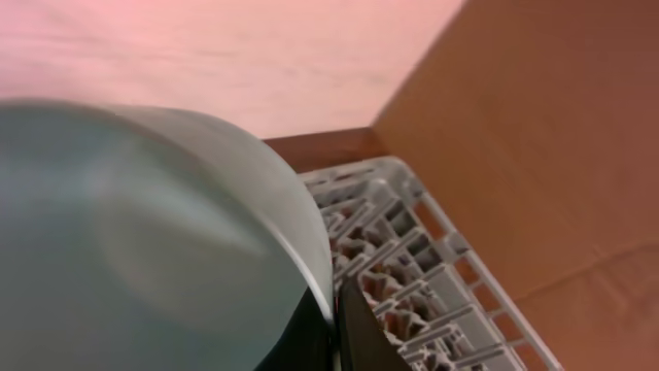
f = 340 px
Q: Given the light blue bowl at column 155, row 237 and the grey dishwasher rack at column 412, row 269, return the one farther from the camera.
A: the grey dishwasher rack
Q: What's the camera's distance to point column 549, row 183, in mm?
A: 471 mm
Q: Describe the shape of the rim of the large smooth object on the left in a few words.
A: curved and rounded
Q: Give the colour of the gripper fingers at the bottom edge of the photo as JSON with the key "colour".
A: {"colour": "black"}
Q: distance from camera to point column 386, row 144, in mm?
A: 663 mm
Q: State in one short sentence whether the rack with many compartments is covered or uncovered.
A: The rack is uncovered.
